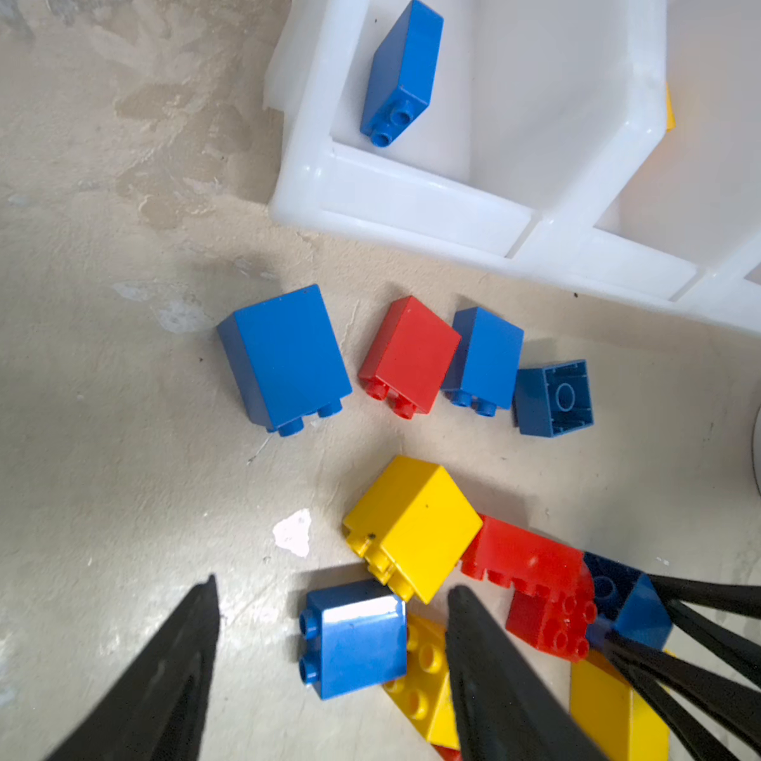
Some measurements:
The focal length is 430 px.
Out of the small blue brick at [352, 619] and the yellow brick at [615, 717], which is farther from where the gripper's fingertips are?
yellow brick
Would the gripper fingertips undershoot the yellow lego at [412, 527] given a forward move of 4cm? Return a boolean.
True
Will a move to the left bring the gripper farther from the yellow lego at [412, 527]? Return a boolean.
True
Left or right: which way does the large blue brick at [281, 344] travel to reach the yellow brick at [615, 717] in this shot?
right
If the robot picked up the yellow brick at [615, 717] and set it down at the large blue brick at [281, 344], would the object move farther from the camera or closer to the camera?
closer
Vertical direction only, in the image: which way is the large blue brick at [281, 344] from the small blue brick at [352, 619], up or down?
up
